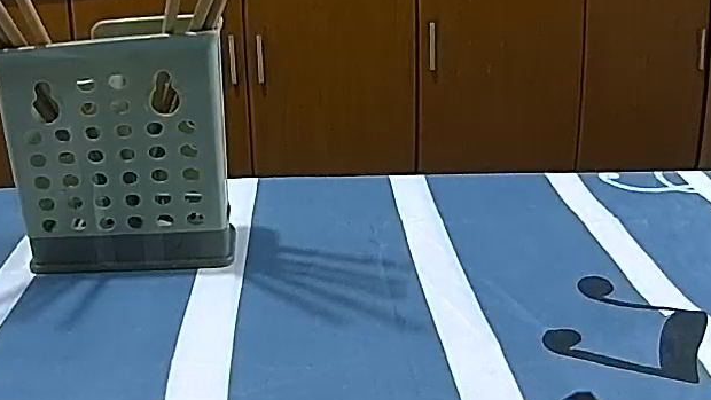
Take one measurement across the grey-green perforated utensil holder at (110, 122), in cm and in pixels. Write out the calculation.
True size: about 13.0 cm
Edges: (9, 153), (224, 139)
Size in pixels = sqrt((224 - 9)^2 + (153 - 139)^2) = 215 px
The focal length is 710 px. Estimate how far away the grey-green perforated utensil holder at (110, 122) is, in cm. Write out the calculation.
Distance from the camera = focal length * true size / size in pixels = 710 * 13.0 / 215 = 42.9 cm
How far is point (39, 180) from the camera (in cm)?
41.4
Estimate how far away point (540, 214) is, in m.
0.482
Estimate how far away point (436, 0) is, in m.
1.491
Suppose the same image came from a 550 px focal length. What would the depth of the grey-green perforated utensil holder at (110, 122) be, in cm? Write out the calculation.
Distance from the camera = focal length * true size / size in pixels = 550 * 13.0 / 215 = 33.3 cm
